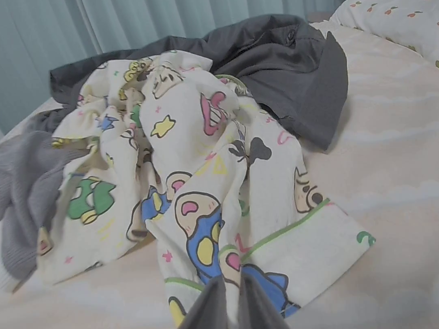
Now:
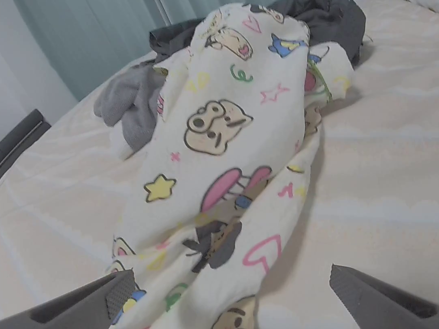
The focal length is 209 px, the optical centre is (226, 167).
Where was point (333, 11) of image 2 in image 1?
[301, 49]
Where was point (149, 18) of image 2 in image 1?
[78, 42]
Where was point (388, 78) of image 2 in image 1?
[386, 159]
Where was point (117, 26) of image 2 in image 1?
[44, 51]
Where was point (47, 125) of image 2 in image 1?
out of view
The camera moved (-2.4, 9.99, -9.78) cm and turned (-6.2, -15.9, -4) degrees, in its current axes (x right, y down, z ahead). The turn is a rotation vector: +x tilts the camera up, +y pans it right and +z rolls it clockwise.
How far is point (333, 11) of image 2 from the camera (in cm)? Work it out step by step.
In image 1: (301, 49)
Lens distortion: too large to triangulate
Estimated depth: about 25.7 cm
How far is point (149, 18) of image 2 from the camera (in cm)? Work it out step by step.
In image 1: (78, 42)
Lens distortion: too large to triangulate
Estimated depth: about 132.8 cm
